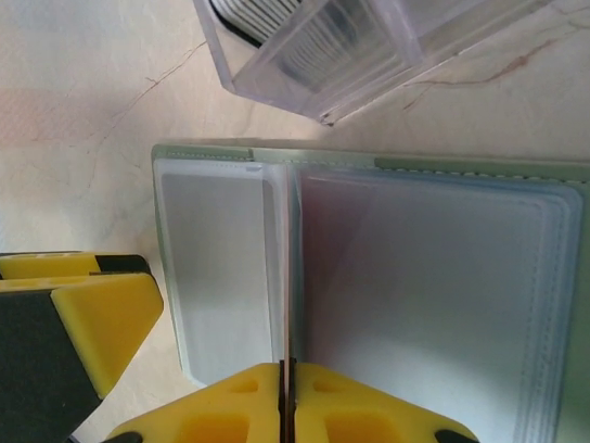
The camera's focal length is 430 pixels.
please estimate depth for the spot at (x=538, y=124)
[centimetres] 8.3 cm.
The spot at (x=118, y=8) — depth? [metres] 0.167 m.
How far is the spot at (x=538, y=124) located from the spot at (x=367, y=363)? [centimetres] 7.1 cm.
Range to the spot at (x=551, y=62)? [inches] 3.1 in.
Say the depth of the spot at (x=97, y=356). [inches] 4.8 in.
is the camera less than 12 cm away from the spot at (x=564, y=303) Yes.
